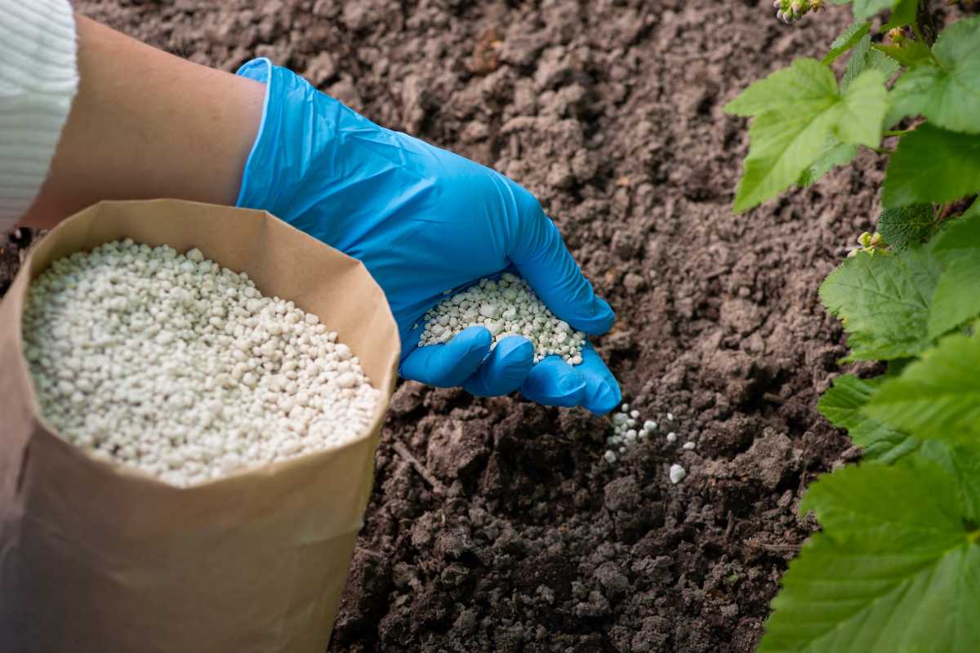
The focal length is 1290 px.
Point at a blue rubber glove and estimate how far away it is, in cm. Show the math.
Pixel: (422, 237)
Opposite edges: (240, 73), (619, 398)
Size in pixels = √((619 - 240)² + (398 - 73)²) = 499 px
Actual size ≈ 22.1 cm
Depth = focal length · actual size / size in pixels = 1290 · 22.1 / 499 = 57.1 cm
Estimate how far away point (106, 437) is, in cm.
44.0
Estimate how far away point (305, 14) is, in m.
0.738
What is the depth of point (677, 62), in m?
0.708
